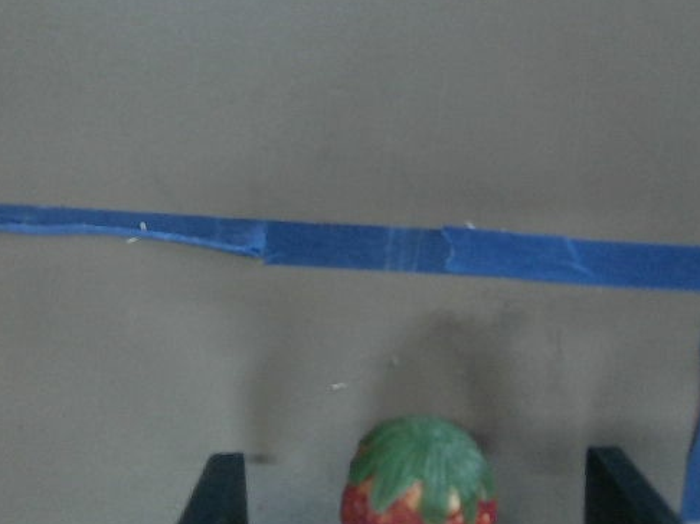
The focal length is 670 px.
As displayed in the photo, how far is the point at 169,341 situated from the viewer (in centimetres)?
15.2

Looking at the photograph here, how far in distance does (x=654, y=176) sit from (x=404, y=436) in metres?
0.075

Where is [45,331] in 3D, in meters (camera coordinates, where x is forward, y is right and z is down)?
(0.153, -0.069, 0.016)

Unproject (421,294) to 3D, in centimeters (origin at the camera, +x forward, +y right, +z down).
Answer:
(14.7, 1.6, 0.7)

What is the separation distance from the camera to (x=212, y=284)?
149mm

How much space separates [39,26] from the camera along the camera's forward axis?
0.139 meters

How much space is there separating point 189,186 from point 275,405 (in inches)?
2.08

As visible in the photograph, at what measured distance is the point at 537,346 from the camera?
148 millimetres

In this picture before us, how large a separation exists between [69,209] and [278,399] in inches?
2.46

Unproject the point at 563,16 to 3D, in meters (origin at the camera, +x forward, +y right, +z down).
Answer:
(0.134, 0.044, -0.050)

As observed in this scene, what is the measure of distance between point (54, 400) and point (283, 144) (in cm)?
8.0

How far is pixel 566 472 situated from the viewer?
15.4cm

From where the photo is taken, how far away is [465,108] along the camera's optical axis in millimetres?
138

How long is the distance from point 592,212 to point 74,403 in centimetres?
12.4

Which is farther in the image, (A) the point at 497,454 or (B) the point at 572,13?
(A) the point at 497,454

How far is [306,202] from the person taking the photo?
144 mm

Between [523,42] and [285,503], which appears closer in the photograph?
[523,42]

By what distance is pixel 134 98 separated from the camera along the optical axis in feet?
0.463

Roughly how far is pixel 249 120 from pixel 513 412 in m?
0.087

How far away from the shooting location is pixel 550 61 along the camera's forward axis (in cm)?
13.5

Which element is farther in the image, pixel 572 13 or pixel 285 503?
pixel 285 503
